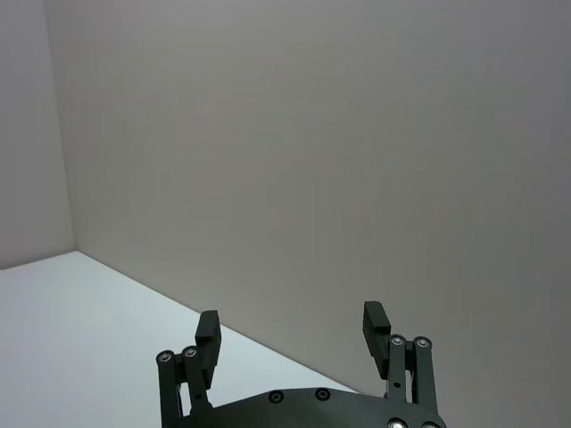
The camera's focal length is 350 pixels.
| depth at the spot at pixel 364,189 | 36 cm |
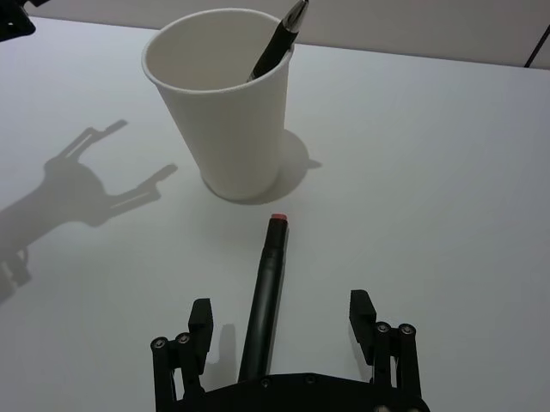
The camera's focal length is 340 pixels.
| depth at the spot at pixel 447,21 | 33 cm |
